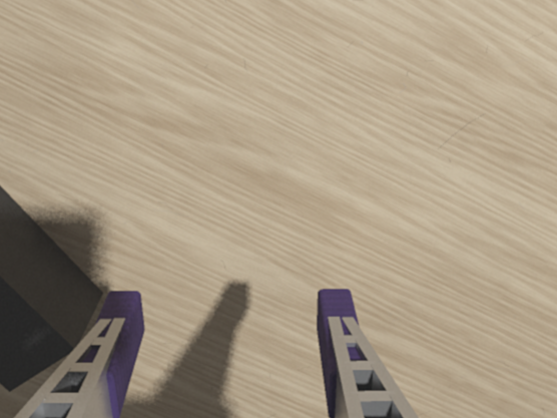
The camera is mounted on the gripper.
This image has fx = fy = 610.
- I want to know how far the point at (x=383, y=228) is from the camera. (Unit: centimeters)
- It's roughly 26.6 centimeters from the lens.
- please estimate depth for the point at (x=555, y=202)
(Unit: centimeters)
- Roughly 26.1 centimeters.
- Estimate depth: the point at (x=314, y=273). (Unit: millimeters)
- The point at (x=314, y=273) sits about 276 millimeters away.
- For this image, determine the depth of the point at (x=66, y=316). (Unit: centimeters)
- Depth: 24.9 centimeters.
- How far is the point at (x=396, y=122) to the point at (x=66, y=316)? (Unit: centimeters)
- They're about 15.6 centimeters apart.
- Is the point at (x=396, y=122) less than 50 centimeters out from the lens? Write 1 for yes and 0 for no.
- 1
